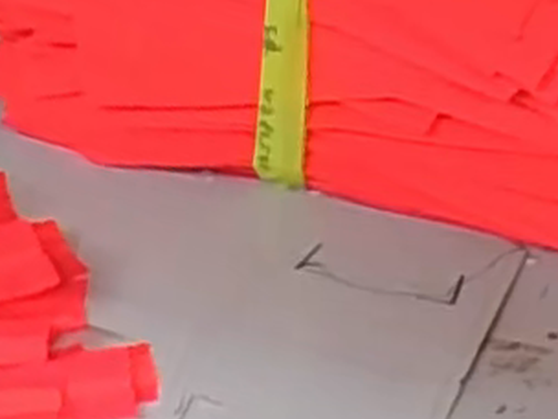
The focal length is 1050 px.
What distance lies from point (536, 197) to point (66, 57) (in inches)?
17.13

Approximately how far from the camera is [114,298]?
2.602 ft

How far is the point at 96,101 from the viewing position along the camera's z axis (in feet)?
3.104

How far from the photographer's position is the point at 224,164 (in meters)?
0.904

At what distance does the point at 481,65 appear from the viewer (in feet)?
2.472

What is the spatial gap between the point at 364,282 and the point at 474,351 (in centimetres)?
11.4

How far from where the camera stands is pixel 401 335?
732mm

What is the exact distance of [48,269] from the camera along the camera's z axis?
765 millimetres

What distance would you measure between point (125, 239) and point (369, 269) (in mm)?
199

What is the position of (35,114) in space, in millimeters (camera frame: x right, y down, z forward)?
(-221, -87, 978)

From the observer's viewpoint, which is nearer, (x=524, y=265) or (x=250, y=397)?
(x=250, y=397)

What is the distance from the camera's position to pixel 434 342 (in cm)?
72.4

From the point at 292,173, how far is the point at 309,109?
0.217 feet

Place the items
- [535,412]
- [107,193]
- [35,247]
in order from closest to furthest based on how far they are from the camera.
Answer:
[535,412], [35,247], [107,193]

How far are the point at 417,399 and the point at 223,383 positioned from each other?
128 millimetres

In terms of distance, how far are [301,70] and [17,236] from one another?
10.02 inches

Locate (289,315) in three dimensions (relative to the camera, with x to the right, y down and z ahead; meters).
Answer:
(0.008, 0.076, 0.756)

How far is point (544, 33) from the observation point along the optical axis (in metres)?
0.699

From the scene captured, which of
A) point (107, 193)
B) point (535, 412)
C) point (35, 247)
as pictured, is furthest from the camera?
point (107, 193)

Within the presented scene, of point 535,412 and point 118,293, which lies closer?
point 535,412

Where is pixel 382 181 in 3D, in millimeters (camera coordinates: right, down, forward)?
(81, -22, 818)

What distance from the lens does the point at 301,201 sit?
0.894m
